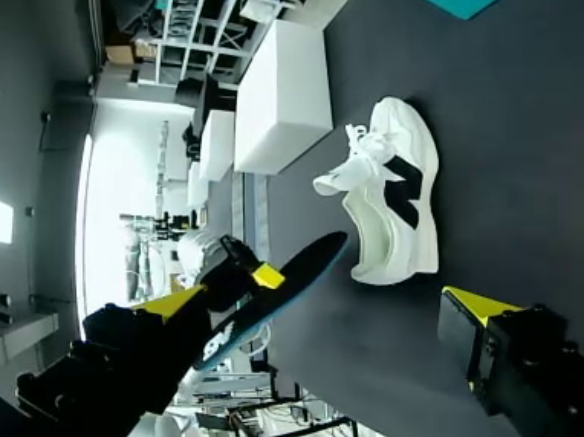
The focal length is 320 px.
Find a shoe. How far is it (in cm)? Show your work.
Pixel: (386, 178)
Endpoints: (359, 127), (419, 271)
Size in the image = sqrt((419 - 359)^2 + (271 - 127)^2) = 156 px
Real size: about 23.4 cm
Depth = focal length * real size / size in the image = 320 * 23.4 / 156 = 48.0 cm
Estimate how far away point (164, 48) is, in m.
3.97
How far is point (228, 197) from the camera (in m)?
1.74
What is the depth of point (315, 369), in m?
0.73
